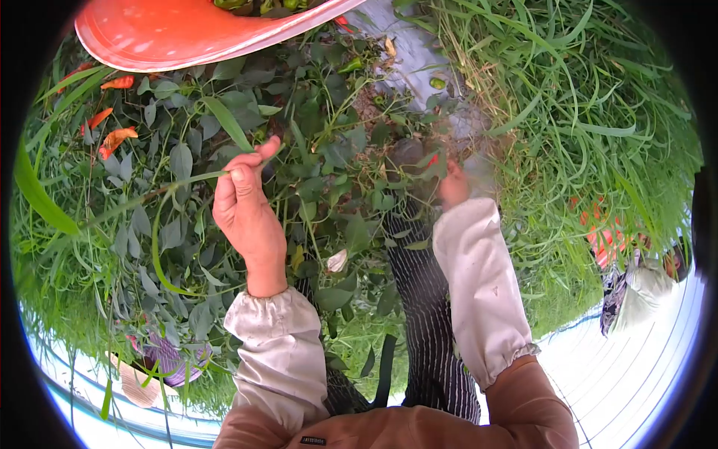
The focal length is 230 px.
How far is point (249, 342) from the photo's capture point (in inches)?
8.72

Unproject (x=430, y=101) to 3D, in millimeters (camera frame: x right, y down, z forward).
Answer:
(144, -247, 401)

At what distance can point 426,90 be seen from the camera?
0.434 metres

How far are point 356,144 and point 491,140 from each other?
17.30 inches

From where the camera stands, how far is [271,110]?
25.3cm

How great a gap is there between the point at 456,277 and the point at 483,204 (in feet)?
0.467

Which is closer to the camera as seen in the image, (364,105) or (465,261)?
(465,261)

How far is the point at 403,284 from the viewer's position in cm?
48.9

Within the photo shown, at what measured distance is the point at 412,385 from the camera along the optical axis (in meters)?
0.369

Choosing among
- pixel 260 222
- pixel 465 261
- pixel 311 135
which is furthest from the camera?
pixel 311 135

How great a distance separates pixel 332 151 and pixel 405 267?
305mm

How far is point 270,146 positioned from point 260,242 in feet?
0.324

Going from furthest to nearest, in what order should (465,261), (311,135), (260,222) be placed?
(311,135) → (465,261) → (260,222)

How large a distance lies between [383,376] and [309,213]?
341mm

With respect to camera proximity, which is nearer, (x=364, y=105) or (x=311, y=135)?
(x=311, y=135)

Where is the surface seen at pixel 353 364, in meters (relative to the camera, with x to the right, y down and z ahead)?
(-0.031, 0.737, 1.055)

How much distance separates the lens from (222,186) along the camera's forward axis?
0.201 m

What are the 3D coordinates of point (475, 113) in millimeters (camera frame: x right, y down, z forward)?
(286, -273, 467)

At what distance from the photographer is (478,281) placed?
0.959 ft

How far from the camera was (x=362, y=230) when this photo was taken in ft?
1.205

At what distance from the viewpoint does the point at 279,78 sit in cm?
31.6

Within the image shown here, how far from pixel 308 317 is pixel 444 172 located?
1.105ft
